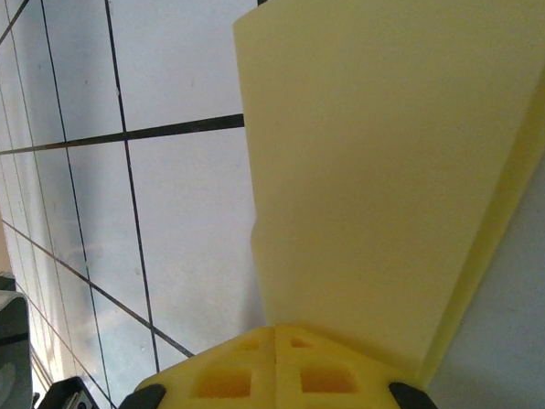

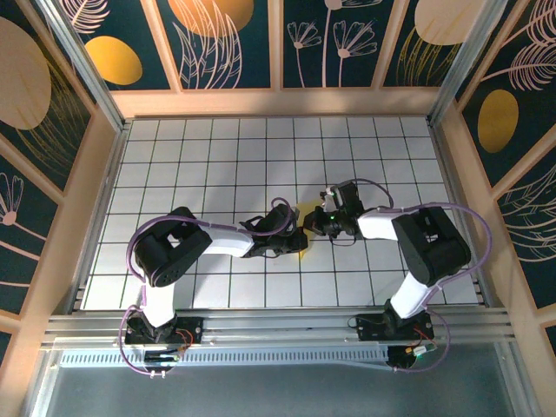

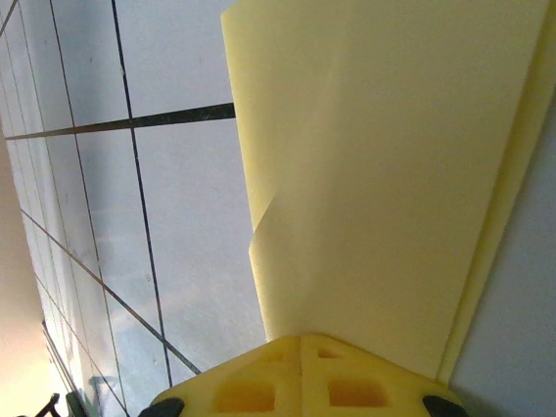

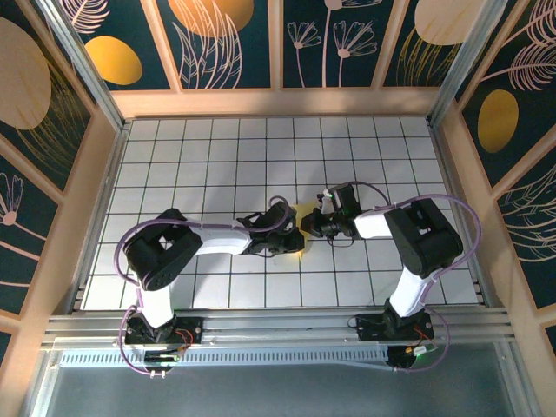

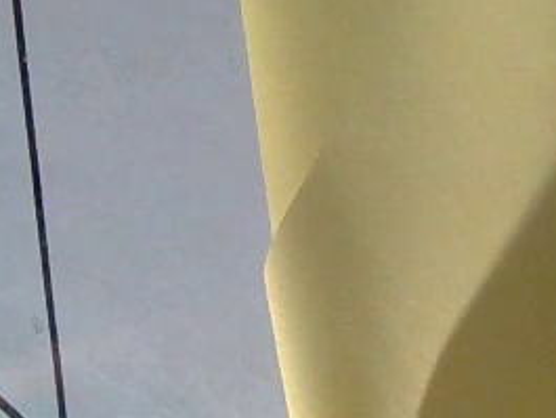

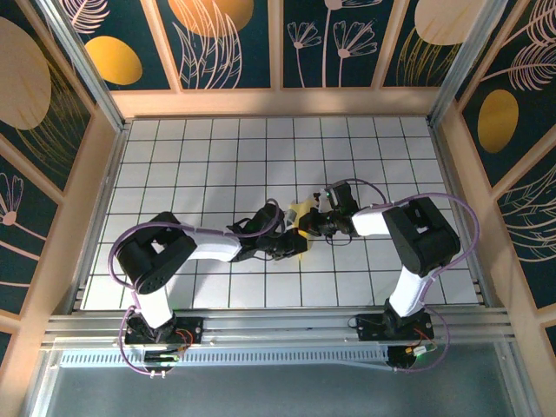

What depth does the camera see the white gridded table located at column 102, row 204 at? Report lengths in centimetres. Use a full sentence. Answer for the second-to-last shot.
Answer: The distance from the camera to the white gridded table located at column 102, row 204 comes out to 14.3 cm.
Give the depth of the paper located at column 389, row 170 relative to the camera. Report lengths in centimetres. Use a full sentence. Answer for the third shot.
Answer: Relative to the camera, the paper located at column 389, row 170 sits at a depth of 6.8 cm.
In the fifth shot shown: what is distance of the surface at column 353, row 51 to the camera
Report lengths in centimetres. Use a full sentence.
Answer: The z-distance from the camera to the surface at column 353, row 51 is 8.5 cm.
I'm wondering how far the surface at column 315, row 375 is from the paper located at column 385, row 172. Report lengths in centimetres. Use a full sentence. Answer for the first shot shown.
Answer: The Euclidean distance from the paper located at column 385, row 172 to the surface at column 315, row 375 measures 4.2 cm.
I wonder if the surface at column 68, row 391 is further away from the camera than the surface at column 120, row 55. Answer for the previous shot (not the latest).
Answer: Yes
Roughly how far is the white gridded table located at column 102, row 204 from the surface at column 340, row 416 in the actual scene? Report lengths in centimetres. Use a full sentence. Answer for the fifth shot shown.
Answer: distance from the white gridded table located at column 102, row 204 to the surface at column 340, row 416 is roughly 6.4 cm
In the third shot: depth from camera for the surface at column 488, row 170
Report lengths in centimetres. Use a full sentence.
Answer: The surface at column 488, row 170 is at a depth of 5.5 cm.
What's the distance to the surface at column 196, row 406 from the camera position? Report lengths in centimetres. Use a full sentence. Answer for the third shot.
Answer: The surface at column 196, row 406 sits 6.2 cm from the camera.
